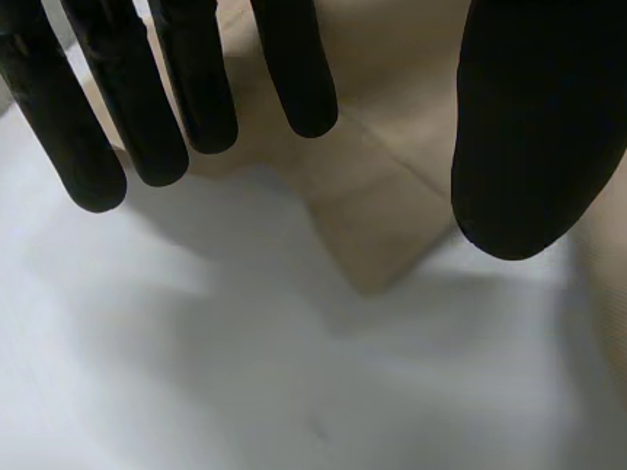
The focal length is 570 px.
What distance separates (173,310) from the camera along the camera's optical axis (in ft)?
0.615

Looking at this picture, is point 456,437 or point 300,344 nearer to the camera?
point 456,437

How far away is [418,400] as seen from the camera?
127mm

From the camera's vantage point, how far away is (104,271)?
22.7 cm

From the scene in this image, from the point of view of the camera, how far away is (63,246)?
0.260 m

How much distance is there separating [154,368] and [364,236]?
0.076 m

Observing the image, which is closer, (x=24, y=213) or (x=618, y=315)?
(x=618, y=315)

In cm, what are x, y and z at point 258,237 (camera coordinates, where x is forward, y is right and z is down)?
(19.1, -1.9, 0.1)

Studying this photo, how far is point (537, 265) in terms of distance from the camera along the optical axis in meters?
0.136

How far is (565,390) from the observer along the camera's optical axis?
4.51 inches

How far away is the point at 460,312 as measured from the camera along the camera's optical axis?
13.7cm

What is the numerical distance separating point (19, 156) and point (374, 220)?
1.103 feet

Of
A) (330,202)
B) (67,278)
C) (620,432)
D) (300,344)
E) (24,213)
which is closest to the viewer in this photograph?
(620,432)

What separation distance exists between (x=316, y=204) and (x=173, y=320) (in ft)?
0.197

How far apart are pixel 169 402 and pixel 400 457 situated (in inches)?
2.85

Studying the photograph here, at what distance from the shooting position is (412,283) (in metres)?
0.149

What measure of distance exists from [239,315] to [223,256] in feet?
0.096

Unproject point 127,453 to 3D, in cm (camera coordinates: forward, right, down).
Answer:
(15.6, -5.2, 6.1)

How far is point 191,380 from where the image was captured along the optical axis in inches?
6.43

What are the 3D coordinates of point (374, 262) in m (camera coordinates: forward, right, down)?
(0.159, 0.016, 0.008)

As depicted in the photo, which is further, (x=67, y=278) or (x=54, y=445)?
(x=67, y=278)

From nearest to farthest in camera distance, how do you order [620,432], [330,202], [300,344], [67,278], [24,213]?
[620,432] < [300,344] < [330,202] < [67,278] < [24,213]

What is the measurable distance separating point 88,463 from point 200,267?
7.0 cm
